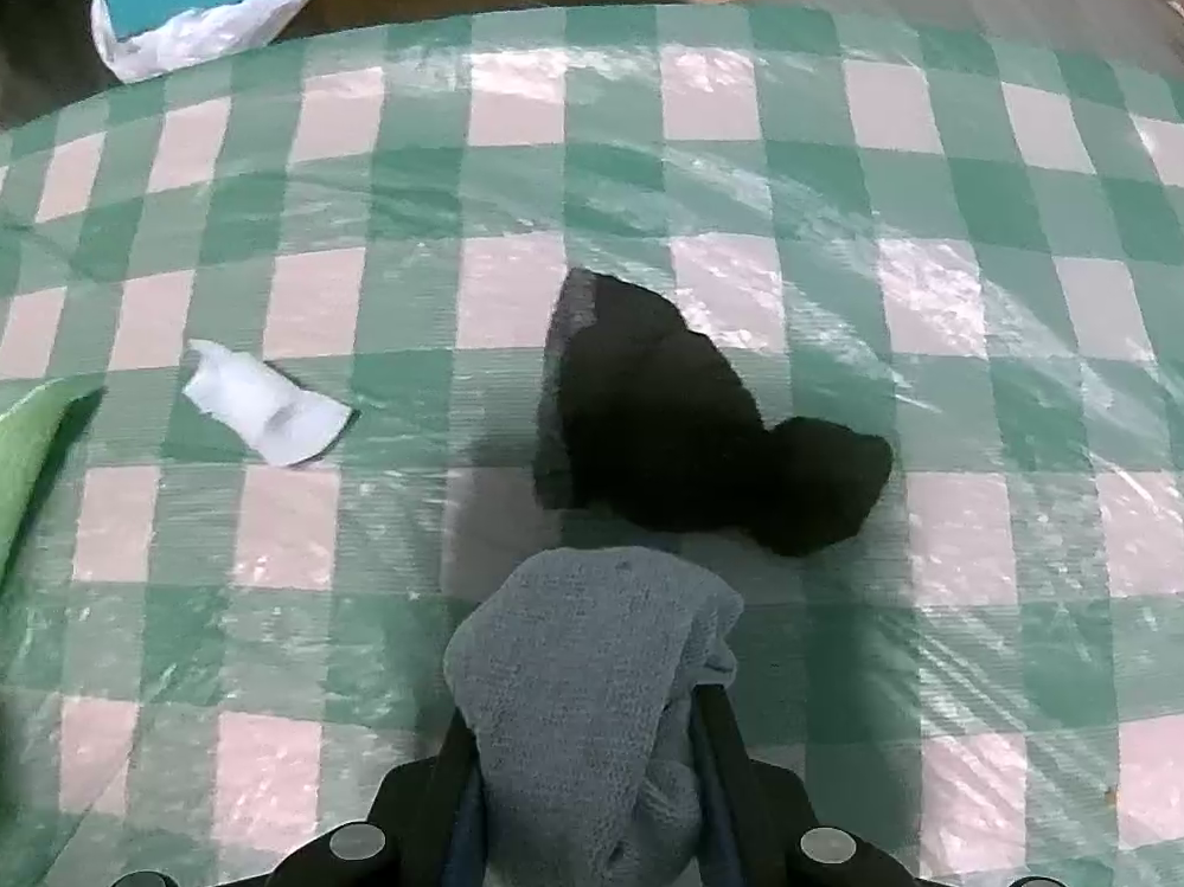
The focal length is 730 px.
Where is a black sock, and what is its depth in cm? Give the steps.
Position in the image: (684, 422)
Edges: (543, 383), (893, 460)
Size in pixels = √((893 − 543)² + (460 − 383)²) = 358 px
Real size ≈ 7.9 cm
Distance = focal length × real size ÷ size in pixels = 730 × 7.9 ÷ 358 = 16.1 cm
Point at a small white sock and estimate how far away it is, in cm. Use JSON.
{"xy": [263, 405], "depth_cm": 18.0}
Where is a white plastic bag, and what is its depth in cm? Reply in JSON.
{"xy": [196, 27], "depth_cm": 30.8}
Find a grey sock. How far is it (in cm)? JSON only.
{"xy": [594, 694], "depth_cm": 9.5}
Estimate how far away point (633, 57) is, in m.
0.20
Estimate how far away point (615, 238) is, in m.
0.20
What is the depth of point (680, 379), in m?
0.15
